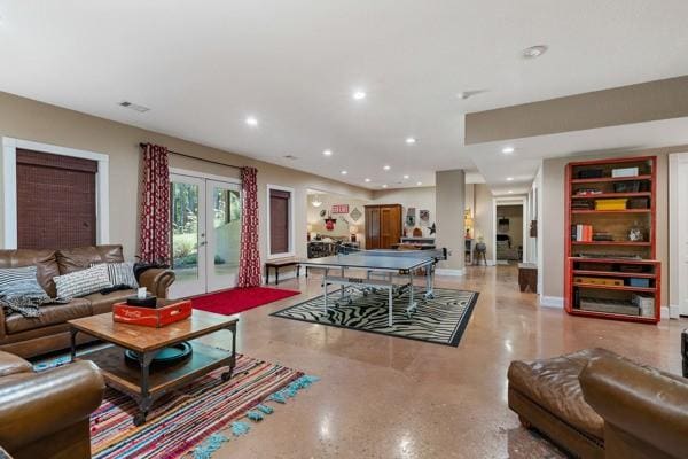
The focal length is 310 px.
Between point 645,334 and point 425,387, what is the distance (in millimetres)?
3117

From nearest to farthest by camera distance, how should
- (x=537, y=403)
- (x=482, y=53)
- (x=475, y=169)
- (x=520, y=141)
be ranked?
(x=537, y=403) < (x=482, y=53) < (x=520, y=141) < (x=475, y=169)

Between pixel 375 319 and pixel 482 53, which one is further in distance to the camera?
pixel 375 319

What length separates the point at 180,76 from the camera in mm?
3014

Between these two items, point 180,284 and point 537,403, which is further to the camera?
point 180,284

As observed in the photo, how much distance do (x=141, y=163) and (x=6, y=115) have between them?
4.67 feet

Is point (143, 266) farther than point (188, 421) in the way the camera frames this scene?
Yes

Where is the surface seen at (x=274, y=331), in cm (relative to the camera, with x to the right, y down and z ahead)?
(-83, 121, 373)

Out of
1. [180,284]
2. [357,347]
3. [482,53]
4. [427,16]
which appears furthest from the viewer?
[180,284]

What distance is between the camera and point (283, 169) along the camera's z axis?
742 cm

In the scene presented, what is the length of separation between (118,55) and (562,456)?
4199mm

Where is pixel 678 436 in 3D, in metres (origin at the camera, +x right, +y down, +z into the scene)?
(0.98, 0.61, 0.92)

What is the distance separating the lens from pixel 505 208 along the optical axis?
39.9ft

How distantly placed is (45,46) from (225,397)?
309 centimetres

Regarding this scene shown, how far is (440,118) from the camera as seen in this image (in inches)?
164

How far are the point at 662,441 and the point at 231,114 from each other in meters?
4.46

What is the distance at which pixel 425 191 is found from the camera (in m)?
10.8

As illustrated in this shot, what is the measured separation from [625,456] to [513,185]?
25.4ft

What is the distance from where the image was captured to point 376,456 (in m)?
1.69

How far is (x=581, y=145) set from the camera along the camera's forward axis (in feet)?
13.4

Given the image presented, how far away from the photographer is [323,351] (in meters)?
3.13

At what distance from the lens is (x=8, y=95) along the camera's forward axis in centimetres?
341

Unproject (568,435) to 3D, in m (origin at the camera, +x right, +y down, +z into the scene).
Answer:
(1.13, 1.04, 1.58)
